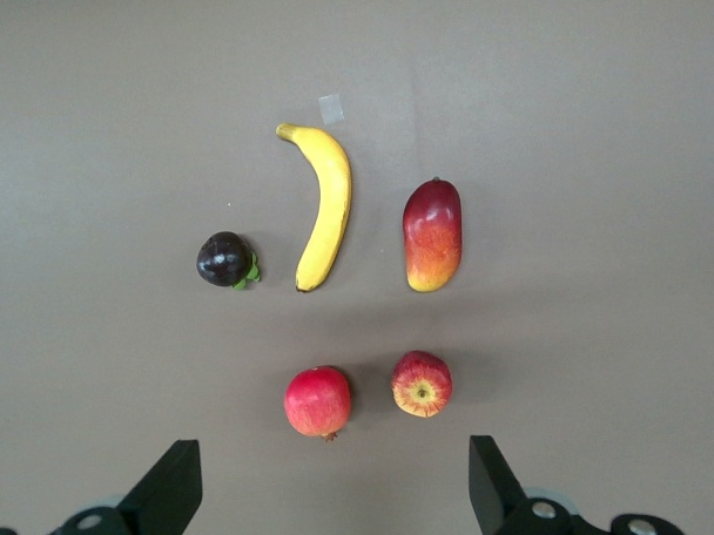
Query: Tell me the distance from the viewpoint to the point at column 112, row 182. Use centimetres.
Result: Approx. 55.5 cm.
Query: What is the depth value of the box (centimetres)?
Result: No box in view, so I can't say.
